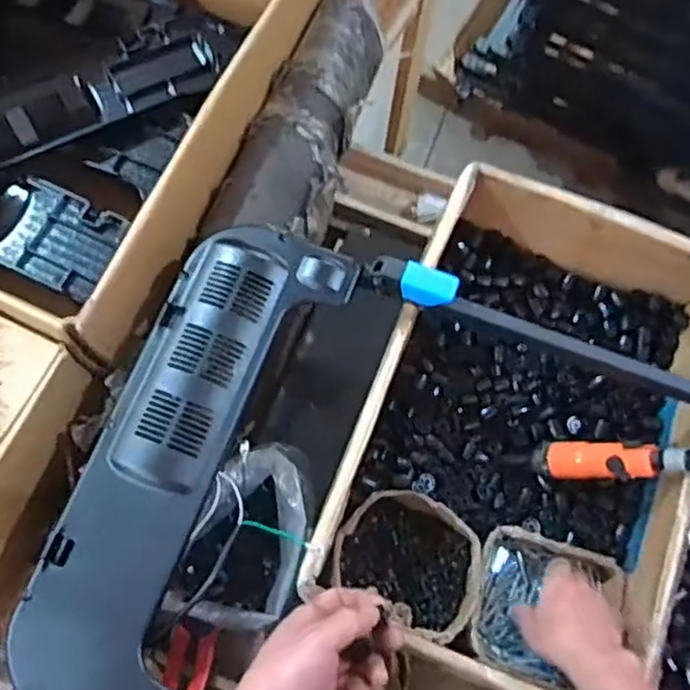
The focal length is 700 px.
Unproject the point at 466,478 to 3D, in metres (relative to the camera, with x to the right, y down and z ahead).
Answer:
(0.148, 0.163, 0.849)

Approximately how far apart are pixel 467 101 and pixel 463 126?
0.215ft

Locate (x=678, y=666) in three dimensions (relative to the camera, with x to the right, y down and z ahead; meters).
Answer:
(0.365, 0.352, 0.762)

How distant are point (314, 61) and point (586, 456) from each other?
0.553 m

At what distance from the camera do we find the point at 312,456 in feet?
2.815

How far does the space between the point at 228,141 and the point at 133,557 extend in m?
0.443

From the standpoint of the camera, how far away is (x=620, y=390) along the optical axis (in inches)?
33.40

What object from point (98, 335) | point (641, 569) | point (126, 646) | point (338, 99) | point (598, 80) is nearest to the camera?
point (126, 646)

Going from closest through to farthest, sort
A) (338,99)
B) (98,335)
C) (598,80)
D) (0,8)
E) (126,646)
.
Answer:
(126,646) → (98,335) → (338,99) → (0,8) → (598,80)

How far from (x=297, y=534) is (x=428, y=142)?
1356 millimetres

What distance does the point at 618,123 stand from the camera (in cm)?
159.0

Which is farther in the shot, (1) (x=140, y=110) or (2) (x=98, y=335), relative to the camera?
(1) (x=140, y=110)

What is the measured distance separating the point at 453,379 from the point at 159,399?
38.4cm

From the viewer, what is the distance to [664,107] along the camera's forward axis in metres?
1.475

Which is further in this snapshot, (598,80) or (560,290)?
(598,80)

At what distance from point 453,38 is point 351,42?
0.989 meters

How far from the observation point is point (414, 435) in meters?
0.857

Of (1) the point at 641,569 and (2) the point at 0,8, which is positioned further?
(2) the point at 0,8

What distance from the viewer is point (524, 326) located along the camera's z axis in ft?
2.310

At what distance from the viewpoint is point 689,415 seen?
76.0 centimetres

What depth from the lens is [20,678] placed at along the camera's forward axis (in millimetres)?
587

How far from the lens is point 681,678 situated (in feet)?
2.490

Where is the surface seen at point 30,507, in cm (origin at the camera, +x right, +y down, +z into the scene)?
(-32.5, 16.8, 72.5)
